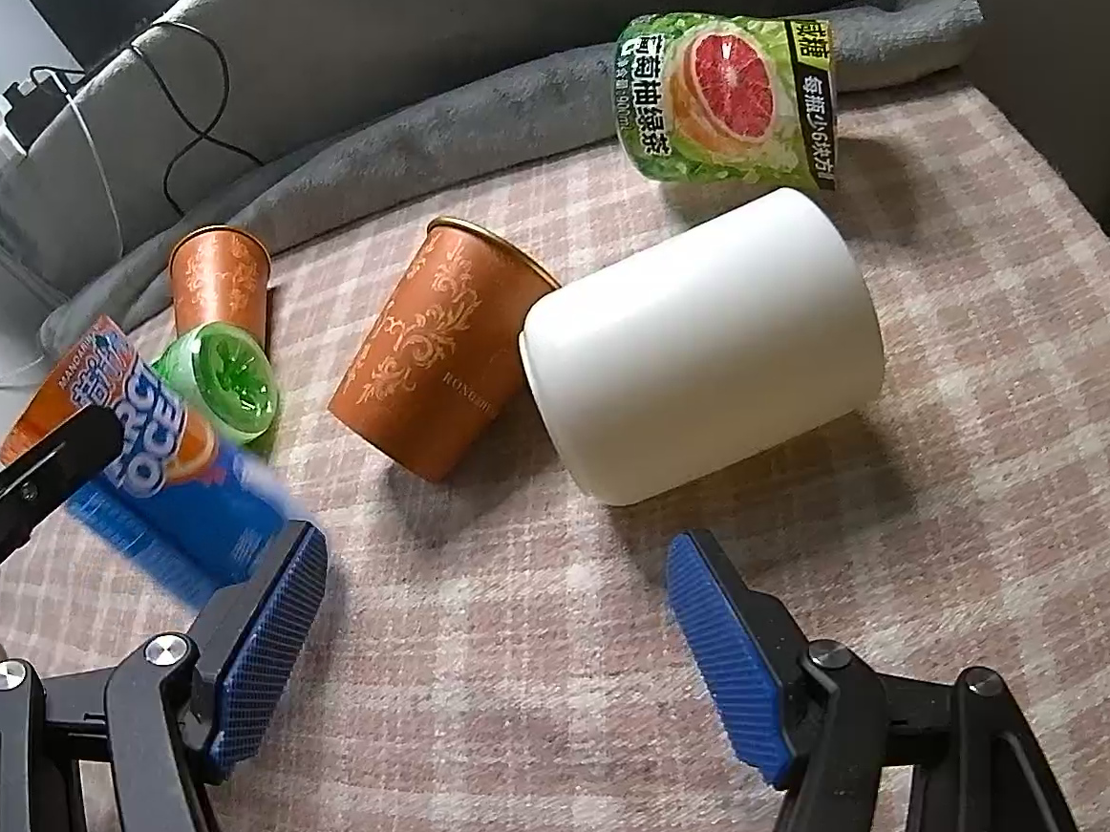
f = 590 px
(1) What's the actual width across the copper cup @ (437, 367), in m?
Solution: 0.057 m
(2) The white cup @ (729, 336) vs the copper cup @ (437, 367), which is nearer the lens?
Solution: The white cup
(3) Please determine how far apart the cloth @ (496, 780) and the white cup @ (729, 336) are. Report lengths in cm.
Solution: 15.0 cm
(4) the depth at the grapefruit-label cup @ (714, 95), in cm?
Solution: 20.5 cm
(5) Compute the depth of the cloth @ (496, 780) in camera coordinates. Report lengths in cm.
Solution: 15.5 cm
